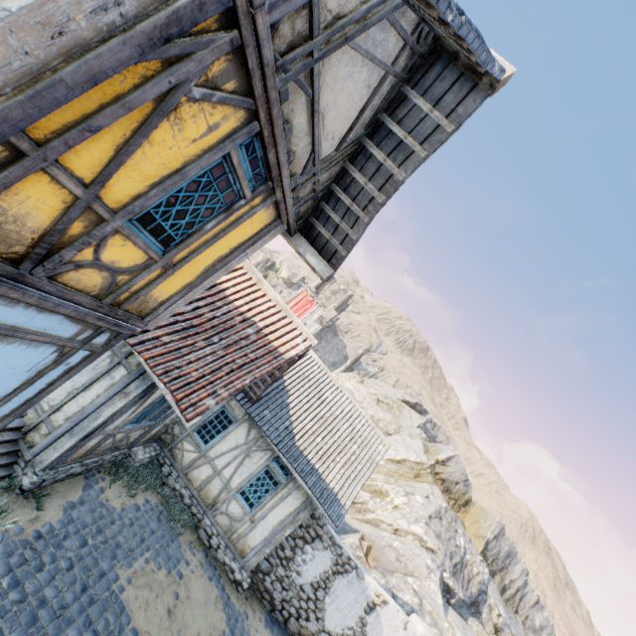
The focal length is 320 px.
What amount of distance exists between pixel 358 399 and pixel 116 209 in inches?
1619

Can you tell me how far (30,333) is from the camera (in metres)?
3.51

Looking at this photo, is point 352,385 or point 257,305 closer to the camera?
point 257,305

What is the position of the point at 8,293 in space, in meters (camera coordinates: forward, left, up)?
(2.93, 2.85, 0.22)

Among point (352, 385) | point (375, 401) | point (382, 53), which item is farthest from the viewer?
point (352, 385)

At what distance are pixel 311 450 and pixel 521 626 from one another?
3053 cm

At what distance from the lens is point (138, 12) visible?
2113 mm

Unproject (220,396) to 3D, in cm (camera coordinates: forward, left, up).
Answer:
(655, 202, -161)

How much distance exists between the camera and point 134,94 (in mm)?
2436

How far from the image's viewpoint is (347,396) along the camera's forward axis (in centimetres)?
1287

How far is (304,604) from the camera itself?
33.8 feet

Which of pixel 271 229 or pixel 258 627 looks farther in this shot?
pixel 258 627

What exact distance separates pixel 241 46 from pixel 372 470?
1196cm

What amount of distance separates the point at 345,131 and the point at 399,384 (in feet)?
257

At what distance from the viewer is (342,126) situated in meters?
4.54

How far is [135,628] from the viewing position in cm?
612

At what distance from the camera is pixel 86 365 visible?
4.73 m

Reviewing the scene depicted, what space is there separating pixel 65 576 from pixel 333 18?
9246 mm

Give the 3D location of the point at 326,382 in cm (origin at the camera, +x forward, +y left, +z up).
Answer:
(1279, -34, -258)

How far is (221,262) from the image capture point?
5191 millimetres

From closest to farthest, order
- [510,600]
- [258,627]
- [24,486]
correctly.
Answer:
1. [24,486]
2. [258,627]
3. [510,600]

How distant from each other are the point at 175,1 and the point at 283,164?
2088 mm

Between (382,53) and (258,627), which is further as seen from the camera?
(258,627)
